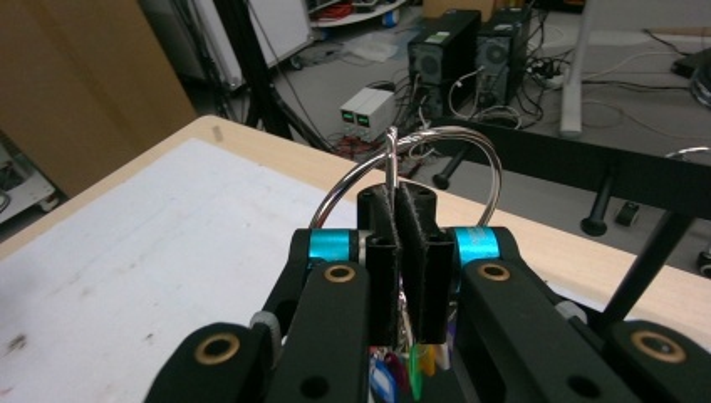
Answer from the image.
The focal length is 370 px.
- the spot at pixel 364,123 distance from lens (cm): 165
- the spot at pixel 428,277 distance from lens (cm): 8
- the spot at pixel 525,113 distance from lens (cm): 163
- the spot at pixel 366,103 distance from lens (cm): 167
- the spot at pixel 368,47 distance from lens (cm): 254
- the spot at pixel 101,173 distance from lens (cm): 179
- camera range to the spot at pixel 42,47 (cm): 146
